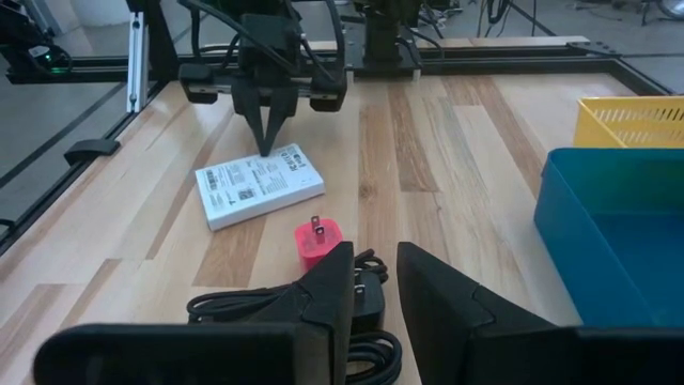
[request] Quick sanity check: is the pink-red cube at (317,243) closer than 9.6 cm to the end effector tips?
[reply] no
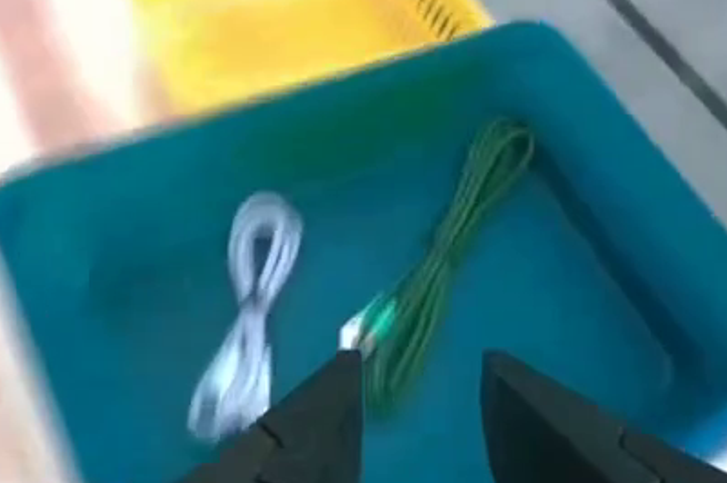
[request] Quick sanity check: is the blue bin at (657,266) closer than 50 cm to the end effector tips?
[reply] yes
